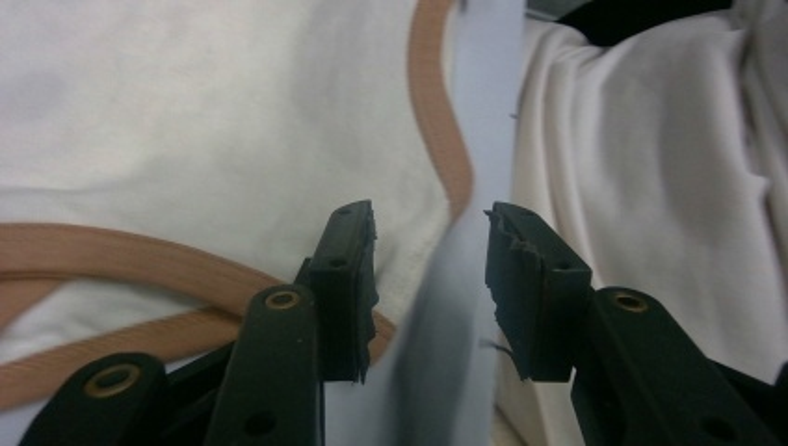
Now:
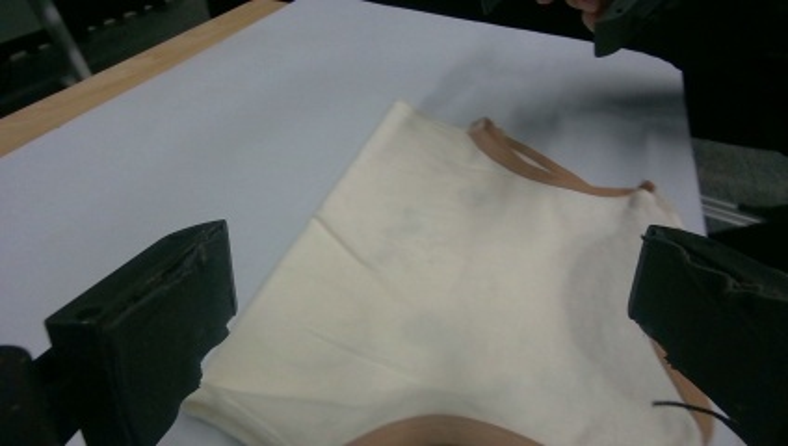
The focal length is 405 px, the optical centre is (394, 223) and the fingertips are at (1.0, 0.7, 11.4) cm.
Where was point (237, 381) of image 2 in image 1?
out of view
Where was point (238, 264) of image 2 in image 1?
out of view
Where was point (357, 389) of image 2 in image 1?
out of view
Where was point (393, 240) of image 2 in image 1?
out of view
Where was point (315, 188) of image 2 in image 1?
out of view
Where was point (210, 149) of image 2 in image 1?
out of view
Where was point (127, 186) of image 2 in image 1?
out of view
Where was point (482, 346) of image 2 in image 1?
[133, 118]
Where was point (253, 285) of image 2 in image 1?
out of view
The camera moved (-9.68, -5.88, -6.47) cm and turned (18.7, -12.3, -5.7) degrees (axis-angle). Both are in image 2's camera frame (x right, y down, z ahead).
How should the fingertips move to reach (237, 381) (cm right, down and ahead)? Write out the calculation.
Same point in image 1: out of view, so can't triangulate
Depth ≈ 19.4 cm
Right of the camera = (x - centre x) × depth / focal length = (237 - 394) × 19.4 / 405 = -7.5 cm
Down from the camera = (y - centre y) × depth / focal length = (381 - 223) × 19.4 / 405 = 7.6 cm
From the fingertips = (right, down, depth) - fingertips = (-7.5, 7.6, 19.4) - (1.0, 0.7, 11.4) = (-8.5, 6.9, 8.0) cm
If I closed now, would that point be between the fingertips? no
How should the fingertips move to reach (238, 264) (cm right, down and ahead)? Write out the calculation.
Same point in image 1: out of view, so can't triangulate
Depth ≈ 24.2 cm
Right of the camera = (x - centre x) × depth / focal length = (238 - 394) × 24.2 / 405 = -9.3 cm
Down from the camera = (y - centre y) × depth / focal length = (264 - 223) × 24.2 / 405 = 2.4 cm
From the fingertips = (right, down, depth) - fingertips = (-9.3, 2.4, 24.2) - (1.0, 0.7, 11.4) = (-10.3, 1.7, 12.8) cm
If I closed now, would that point be between the fingertips? no
